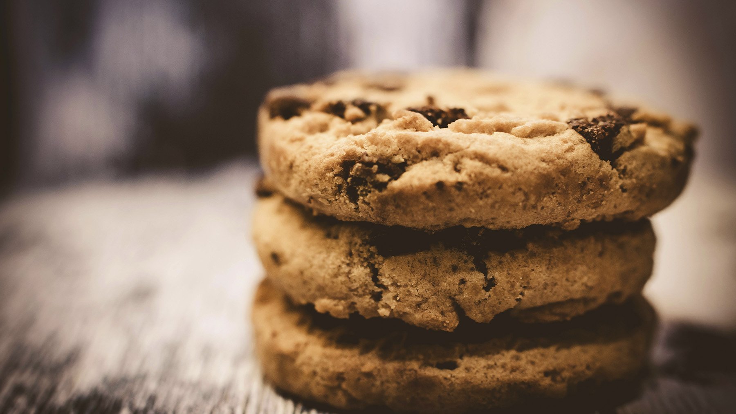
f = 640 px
approx. length of the middle cookie at (450, 266) (m) = 0.056
the chocolate chunk at (369, 175) camera depth (m) = 0.086
